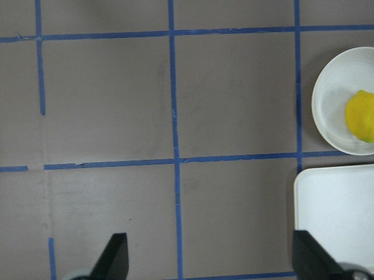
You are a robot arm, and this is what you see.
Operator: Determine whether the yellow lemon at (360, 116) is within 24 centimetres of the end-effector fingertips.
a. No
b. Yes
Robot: a
